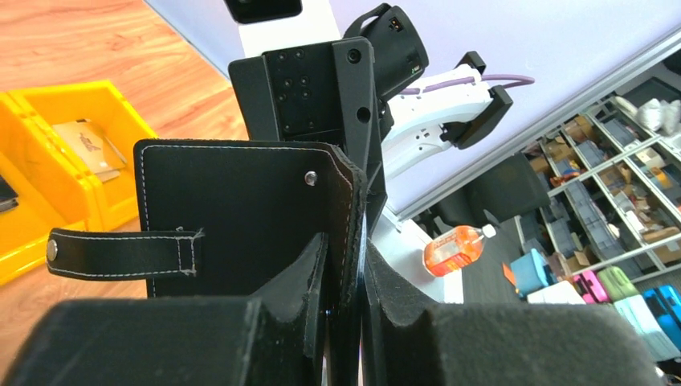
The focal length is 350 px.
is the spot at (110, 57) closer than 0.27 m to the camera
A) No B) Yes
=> A) No
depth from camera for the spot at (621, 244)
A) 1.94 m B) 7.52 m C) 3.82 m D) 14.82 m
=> C) 3.82 m
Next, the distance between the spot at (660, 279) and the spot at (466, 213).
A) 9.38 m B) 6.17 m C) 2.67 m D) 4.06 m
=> C) 2.67 m
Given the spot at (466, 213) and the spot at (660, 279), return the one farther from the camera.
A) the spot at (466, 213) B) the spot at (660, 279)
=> B) the spot at (660, 279)
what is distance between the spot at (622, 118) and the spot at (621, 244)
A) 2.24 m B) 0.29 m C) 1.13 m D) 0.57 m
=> A) 2.24 m
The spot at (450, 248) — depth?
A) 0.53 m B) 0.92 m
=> B) 0.92 m
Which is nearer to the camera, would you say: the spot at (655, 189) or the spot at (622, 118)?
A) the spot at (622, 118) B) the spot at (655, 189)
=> B) the spot at (655, 189)
